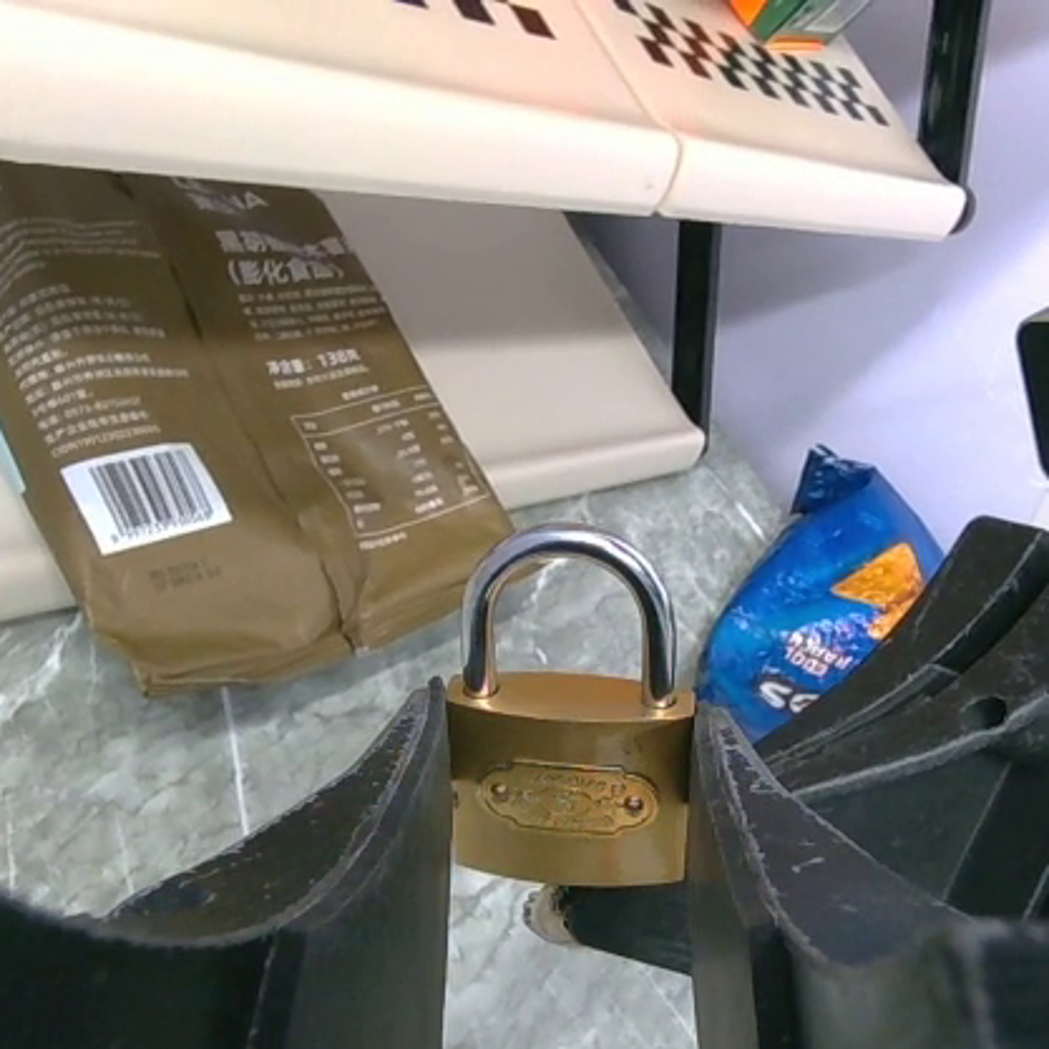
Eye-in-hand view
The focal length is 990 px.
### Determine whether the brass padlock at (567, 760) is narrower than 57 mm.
yes

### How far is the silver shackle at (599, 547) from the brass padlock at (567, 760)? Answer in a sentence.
They're about 31 mm apart.

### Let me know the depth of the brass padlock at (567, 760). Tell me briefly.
About 141 mm.

